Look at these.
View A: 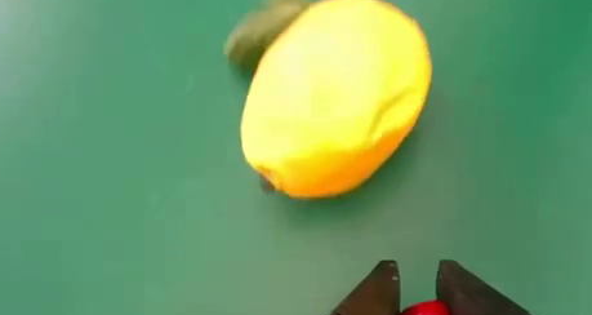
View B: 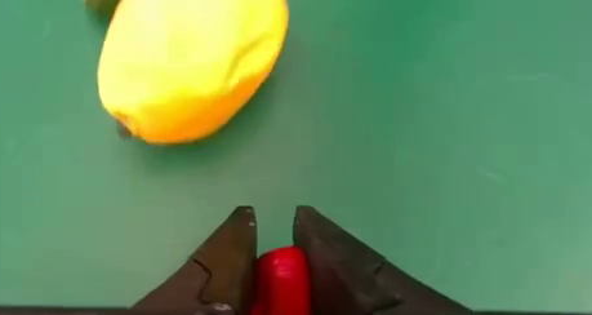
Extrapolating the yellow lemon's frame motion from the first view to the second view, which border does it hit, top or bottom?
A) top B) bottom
A
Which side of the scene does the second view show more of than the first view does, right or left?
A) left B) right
B
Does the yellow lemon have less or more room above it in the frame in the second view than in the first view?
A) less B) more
A
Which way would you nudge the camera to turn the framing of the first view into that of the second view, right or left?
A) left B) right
B
